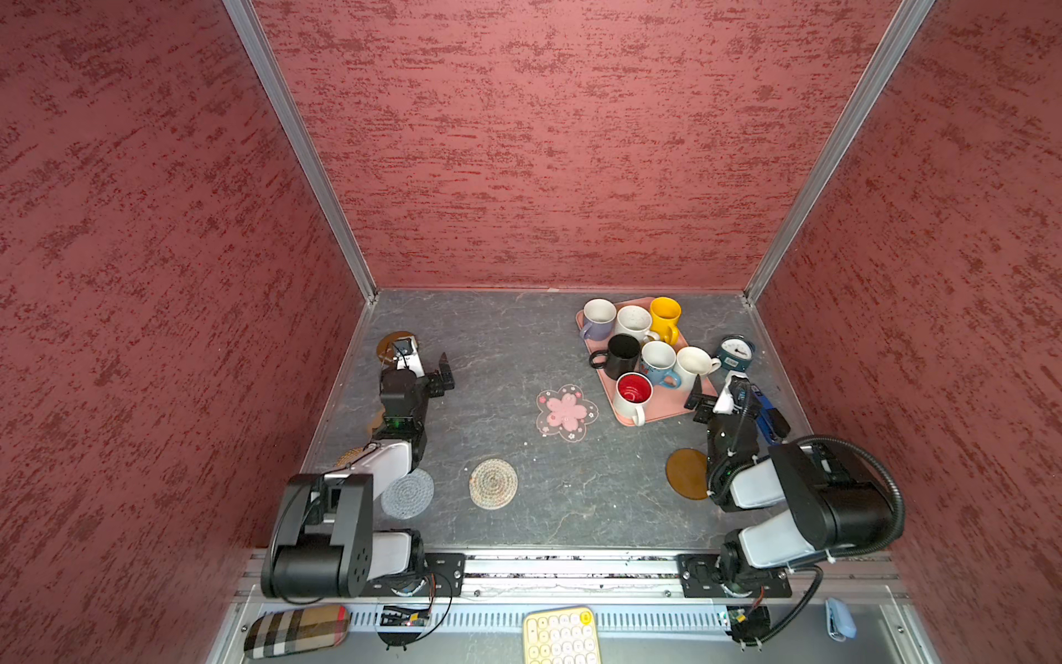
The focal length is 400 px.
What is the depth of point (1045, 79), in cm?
54.3
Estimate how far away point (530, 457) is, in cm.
91.1
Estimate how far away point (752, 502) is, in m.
0.649
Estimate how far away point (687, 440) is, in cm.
94.1
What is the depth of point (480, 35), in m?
0.745
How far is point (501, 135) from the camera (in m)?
0.893
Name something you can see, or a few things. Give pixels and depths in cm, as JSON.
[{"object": "plaid glasses case", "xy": [284, 630], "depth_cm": 68.0}]
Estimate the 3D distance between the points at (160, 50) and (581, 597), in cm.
111.6
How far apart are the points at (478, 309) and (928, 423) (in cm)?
103.1
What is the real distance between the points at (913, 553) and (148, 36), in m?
1.495
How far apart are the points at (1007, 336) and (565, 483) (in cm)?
76.5
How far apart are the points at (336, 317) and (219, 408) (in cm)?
44.4
